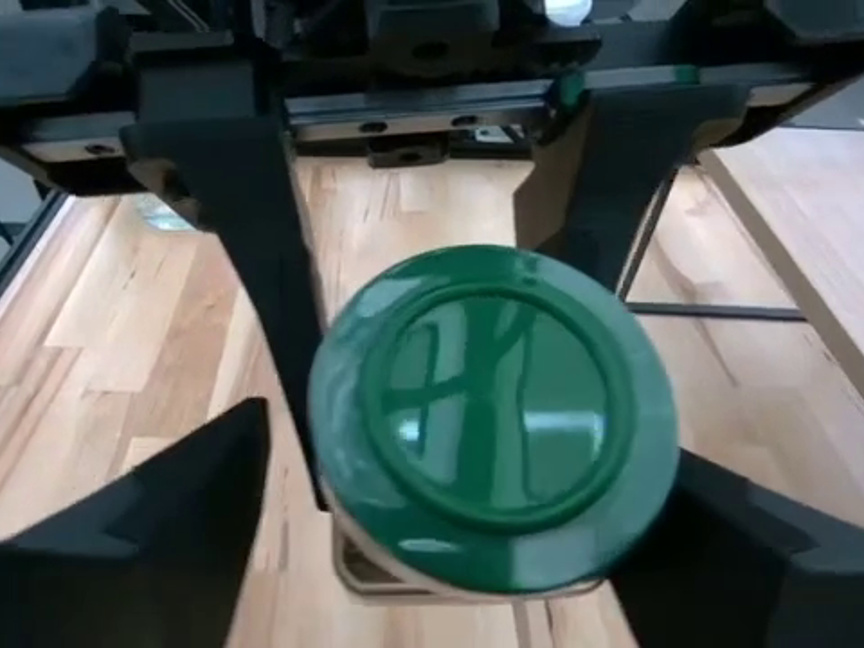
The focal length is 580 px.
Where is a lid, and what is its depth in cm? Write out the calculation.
Pixel: (490, 380)
Edges: (353, 301), (636, 537)
Span in pixels = √((636 - 353)² + (537 - 301)²) = 368 px
Real span ≈ 4.4 cm
Depth = focal length × real span / span in pixels = 580 × 4.4 / 368 = 6.9 cm
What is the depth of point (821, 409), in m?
0.387
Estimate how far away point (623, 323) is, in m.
0.078
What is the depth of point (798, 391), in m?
0.398
